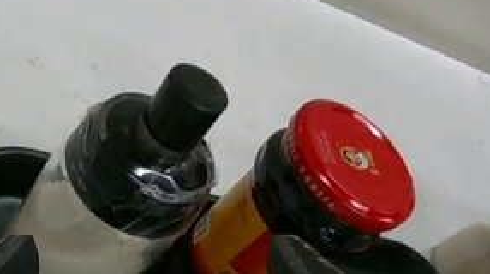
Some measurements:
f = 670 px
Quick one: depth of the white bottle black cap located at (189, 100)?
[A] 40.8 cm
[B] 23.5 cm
B
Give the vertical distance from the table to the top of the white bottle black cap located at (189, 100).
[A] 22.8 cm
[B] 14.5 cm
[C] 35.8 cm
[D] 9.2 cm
B
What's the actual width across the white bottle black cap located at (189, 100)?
2.2 cm
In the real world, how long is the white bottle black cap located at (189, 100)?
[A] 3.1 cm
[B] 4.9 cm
A
